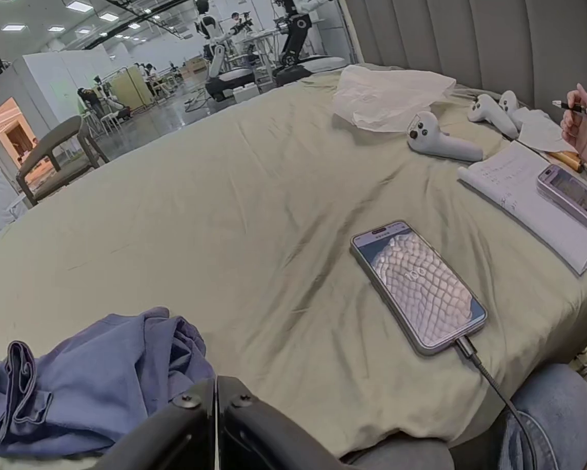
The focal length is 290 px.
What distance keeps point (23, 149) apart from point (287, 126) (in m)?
8.69

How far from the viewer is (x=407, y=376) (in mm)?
200

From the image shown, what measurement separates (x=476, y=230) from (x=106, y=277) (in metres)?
0.51

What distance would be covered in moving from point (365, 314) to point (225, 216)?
0.869 feet

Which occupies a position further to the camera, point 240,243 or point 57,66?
point 57,66

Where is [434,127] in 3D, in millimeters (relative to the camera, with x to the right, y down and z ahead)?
(231, -168, 422)

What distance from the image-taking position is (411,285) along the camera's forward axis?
0.26 metres

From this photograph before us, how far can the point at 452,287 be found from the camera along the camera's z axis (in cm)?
24.8

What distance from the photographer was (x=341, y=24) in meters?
3.02

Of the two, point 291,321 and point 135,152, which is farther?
point 135,152

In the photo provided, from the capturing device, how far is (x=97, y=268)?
409mm

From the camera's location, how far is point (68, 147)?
5.37 metres

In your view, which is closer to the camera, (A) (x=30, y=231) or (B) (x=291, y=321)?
(B) (x=291, y=321)

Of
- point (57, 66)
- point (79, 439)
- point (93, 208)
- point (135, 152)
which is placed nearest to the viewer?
point (79, 439)

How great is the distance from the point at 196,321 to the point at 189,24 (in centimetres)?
839.7

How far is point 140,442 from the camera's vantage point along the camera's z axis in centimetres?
5.6

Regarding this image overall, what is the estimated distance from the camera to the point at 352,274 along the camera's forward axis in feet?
0.96

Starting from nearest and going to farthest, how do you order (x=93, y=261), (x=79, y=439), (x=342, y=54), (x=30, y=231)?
(x=79, y=439)
(x=93, y=261)
(x=30, y=231)
(x=342, y=54)

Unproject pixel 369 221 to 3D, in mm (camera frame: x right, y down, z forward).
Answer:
(93, -17, 351)

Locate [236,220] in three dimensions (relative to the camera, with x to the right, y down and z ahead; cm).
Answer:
(-8.3, -2.2, 41.8)

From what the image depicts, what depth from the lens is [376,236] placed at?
1.058ft

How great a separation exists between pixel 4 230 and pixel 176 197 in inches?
48.53

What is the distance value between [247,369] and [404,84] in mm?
611
